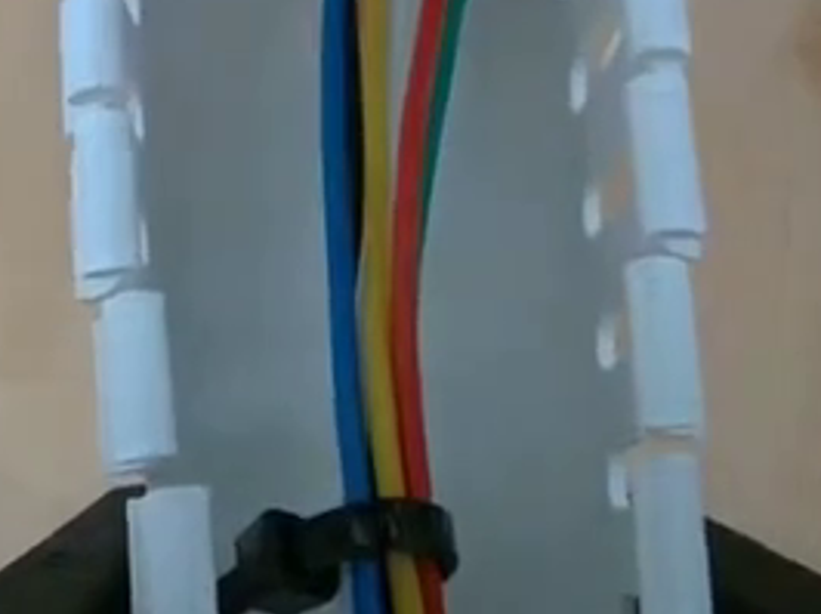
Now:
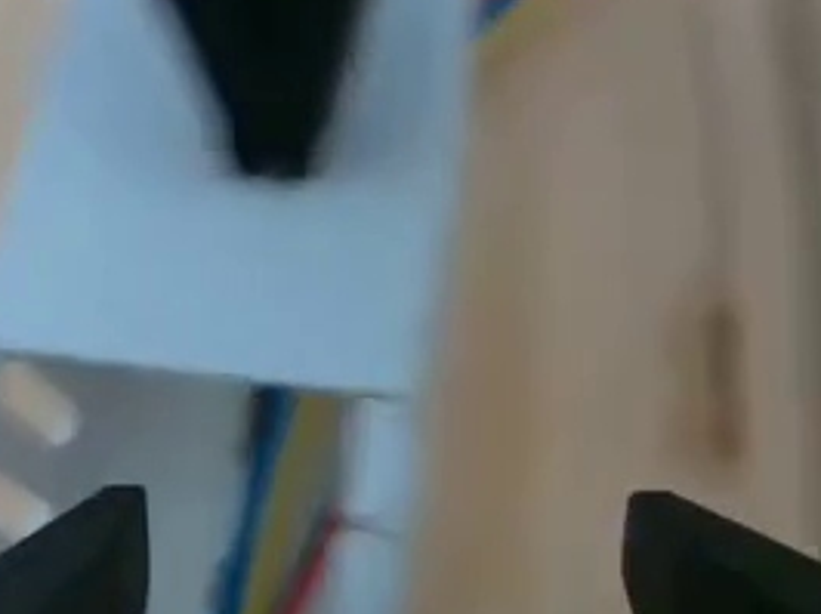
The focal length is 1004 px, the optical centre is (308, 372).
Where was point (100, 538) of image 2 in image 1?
on the gripper
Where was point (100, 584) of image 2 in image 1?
on the gripper
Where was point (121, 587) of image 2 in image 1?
on the gripper
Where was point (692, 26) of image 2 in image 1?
out of view
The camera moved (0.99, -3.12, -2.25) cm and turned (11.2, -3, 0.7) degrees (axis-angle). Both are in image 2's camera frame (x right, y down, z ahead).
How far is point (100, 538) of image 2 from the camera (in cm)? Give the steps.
Same point in image 1: it moves with the camera, so can't triangulate
Depth ≈ 9.0 cm
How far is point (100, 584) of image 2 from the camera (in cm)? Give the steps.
Same point in image 1: it moves with the camera, so can't triangulate
Depth ≈ 8.6 cm
